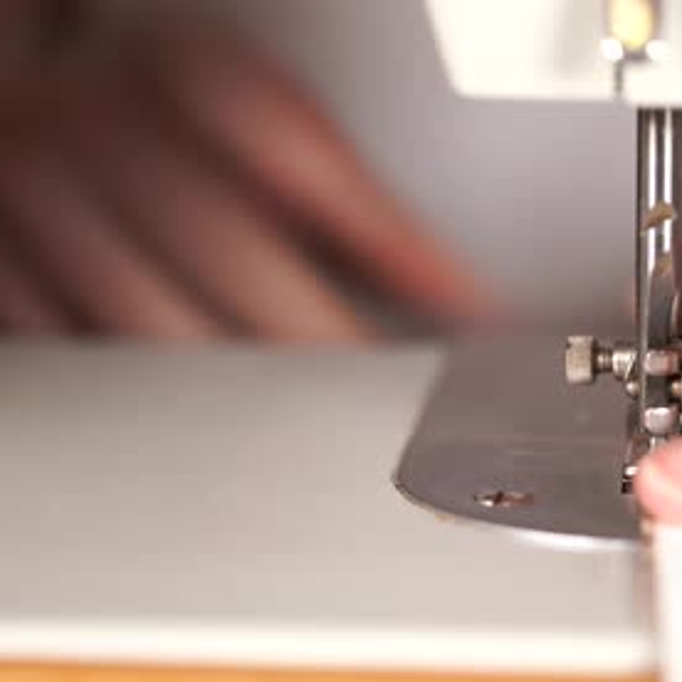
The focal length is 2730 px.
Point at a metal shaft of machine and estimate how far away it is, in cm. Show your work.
Location: (663, 260)
Edge pixels: (656, 443), (668, 109)
Apparent span = √((668 − 656)² + (443 − 109)²) = 334 px
True span ≈ 4.7 cm
Depth = focal length × true span ÷ apparent span = 2730 × 4.7 ÷ 334 = 38.4 cm
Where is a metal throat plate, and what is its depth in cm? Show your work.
Location: (522, 448)
Edge pixels: (431, 394), (638, 520)
Apparent span = √((638 − 431)² + (520 − 394)²) = 242 px
True span ≈ 3.7 cm
Depth = focal length × true span ÷ apparent span = 2730 × 3.7 ÷ 242 = 41.7 cm
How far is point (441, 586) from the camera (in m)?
0.36
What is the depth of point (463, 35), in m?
0.37
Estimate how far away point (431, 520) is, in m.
0.39
